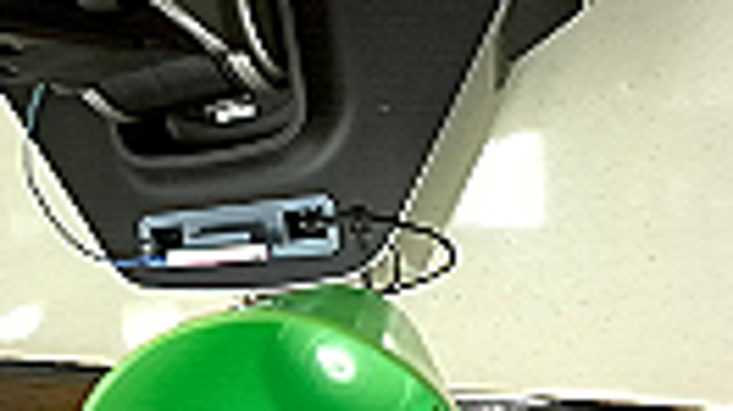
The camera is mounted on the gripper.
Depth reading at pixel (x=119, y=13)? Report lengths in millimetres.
312 millimetres
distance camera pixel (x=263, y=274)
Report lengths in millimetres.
465 millimetres
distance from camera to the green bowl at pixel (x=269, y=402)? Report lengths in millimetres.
192 millimetres
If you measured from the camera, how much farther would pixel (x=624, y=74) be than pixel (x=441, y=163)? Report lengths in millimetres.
220 millimetres
